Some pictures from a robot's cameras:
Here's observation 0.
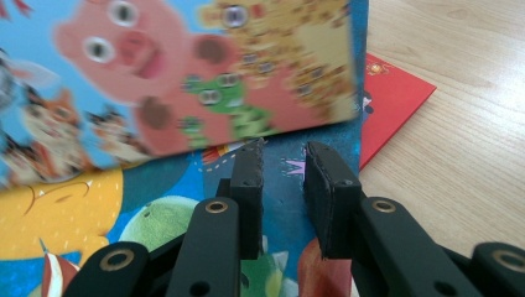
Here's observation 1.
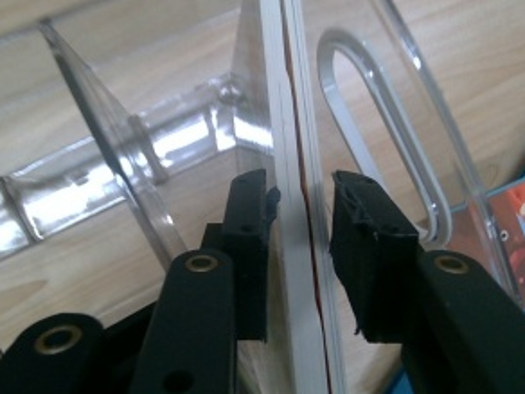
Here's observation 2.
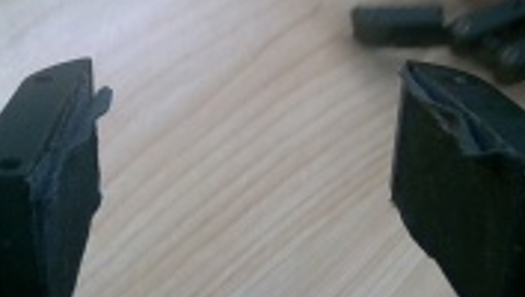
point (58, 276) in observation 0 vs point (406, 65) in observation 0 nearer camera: point (58, 276) in observation 0
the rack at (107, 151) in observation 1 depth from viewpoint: 4.2 inches
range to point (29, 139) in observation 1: 8.8 inches
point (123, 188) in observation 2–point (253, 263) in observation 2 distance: 2.3 inches
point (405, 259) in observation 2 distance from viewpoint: 11.5 inches
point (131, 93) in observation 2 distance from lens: 9.8 inches
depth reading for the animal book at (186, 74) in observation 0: 4.7 inches
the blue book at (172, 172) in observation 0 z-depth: 5.1 inches
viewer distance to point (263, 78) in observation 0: 4.8 inches
